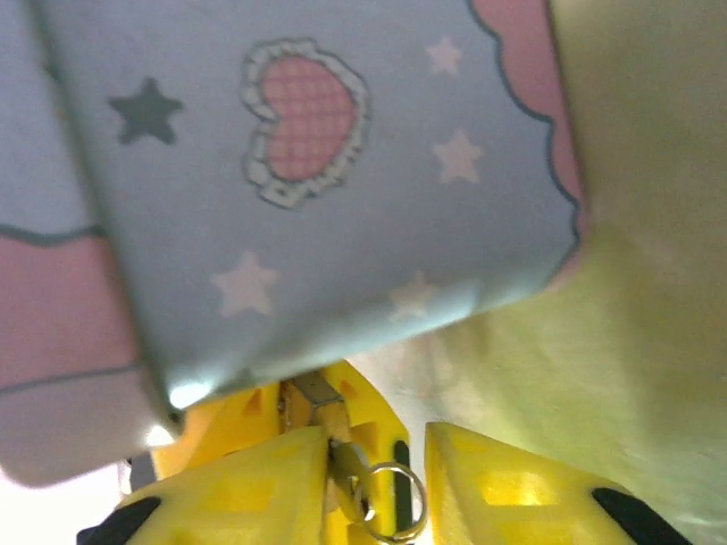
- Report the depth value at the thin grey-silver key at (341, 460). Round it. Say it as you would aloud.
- Nine centimetres
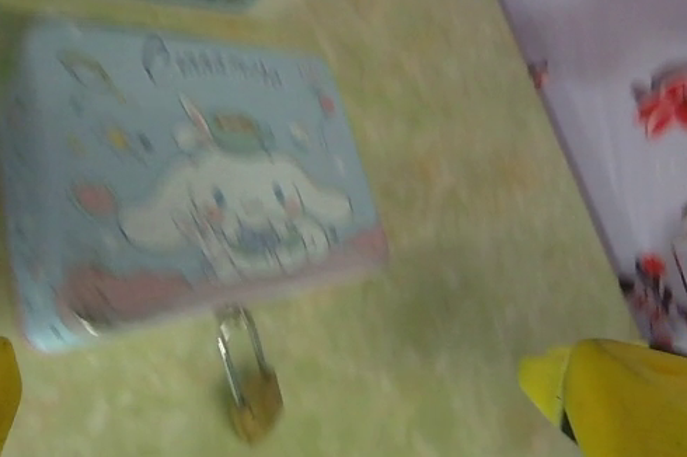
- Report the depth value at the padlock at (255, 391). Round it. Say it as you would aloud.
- Twenty-eight centimetres
